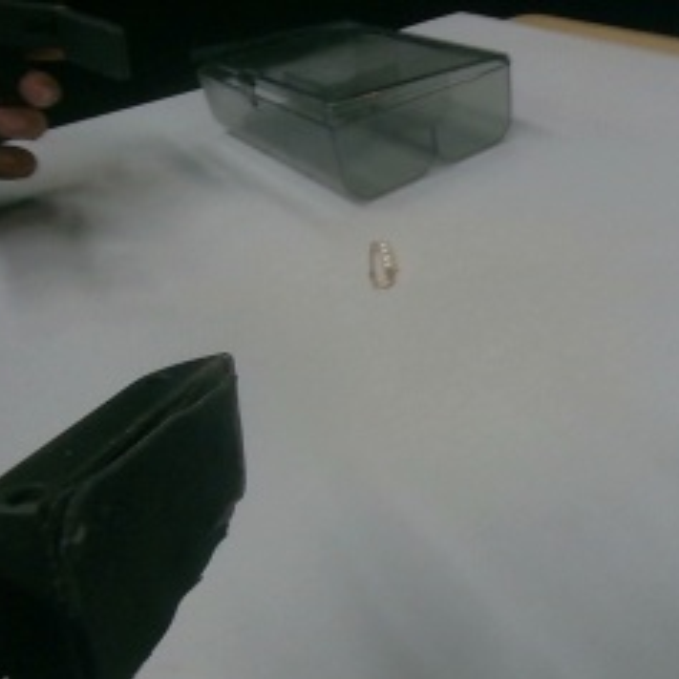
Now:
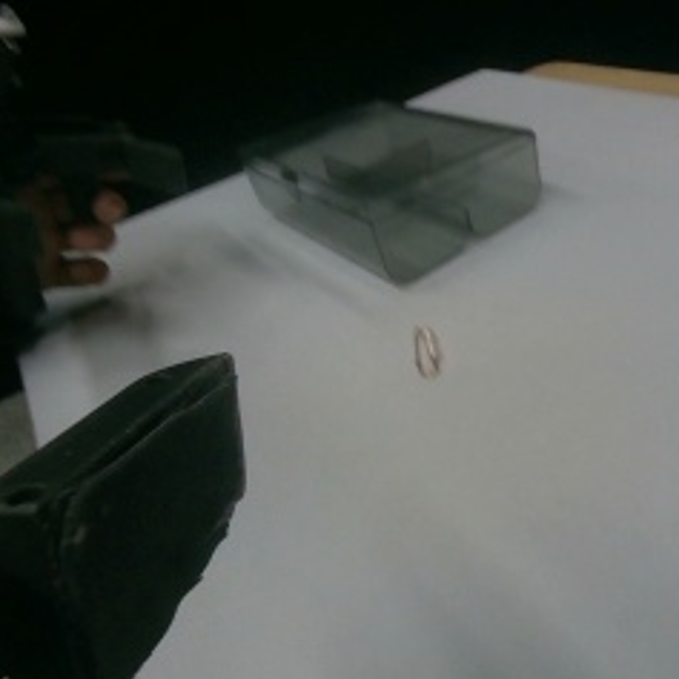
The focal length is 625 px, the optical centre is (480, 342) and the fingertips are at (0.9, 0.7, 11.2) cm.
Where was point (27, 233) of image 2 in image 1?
out of view
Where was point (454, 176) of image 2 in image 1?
[422, 95]
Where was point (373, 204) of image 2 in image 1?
[336, 113]
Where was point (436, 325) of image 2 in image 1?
[394, 241]
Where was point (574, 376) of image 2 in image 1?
[536, 295]
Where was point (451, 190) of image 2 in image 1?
[418, 110]
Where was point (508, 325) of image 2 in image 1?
[470, 245]
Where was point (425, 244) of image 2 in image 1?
[387, 165]
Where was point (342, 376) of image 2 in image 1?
[290, 284]
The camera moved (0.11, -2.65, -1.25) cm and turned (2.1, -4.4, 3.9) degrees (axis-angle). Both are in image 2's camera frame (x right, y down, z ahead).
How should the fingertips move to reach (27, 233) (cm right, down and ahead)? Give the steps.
In image 1: out of view, so can't triangulate
Estimated depth ≈ 26.8 cm
Right of the camera ≈ -19.7 cm
Down from the camera ≈ -4.7 cm
Offset = (right, down, depth) − fingertips = (-19.7, -4.7, 26.8) − (0.9, 0.7, 11.2) = (-20.6, -5.4, 15.6) cm
Between the fingers? no
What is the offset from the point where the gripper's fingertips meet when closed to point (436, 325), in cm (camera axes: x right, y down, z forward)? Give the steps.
In image 1: (394, 241)
Lens distortion: small
With the camera's turn undone = (394, 241) rotated by (-2.1, 4.4, -3.9) degrees = (437, 269)
Parallax in y = 269 − 325 = -56 px
Pixels from centre = 269 − 342 = -73 px
Depth = (focal length × move down − pixels from centre × move ahead) ÷ parallax = (625 × (-2.65) − (-73) × (-1.25)) ÷ (-56) = (-1656.25 − 91.25) ÷ (-56) = -1747.5 ÷ (-56) = 31.2 cm
Right of the camera = (x − centre x) × depth ÷ focal length = (436 − 480) × 31.2 ÷ 625 = -2.2 cm
Down from the camera = (y − centre y) × depth ÷ focal length = (325 − 342) × 31.2 ÷ 625 = -0.8 cm
Offset = (right, down, depth) − fingertips = (-2.2, -0.8, 31.2) − (0.9, 0.7, 11.2) = (-3.1, -1.5, 20.0) cm
Between the fingers? no
